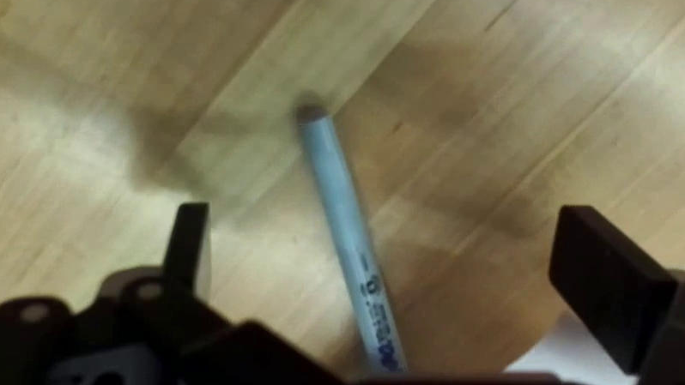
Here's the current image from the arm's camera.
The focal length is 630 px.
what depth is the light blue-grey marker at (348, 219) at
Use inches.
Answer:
6.7 in from the camera.
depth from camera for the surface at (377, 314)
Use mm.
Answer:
Around 179 mm.
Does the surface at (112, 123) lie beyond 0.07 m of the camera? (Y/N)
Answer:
Y
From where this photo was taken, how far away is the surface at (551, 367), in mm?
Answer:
194 mm or so.
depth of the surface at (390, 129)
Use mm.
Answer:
I'd estimate 168 mm.
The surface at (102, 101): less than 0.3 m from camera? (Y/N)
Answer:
Y
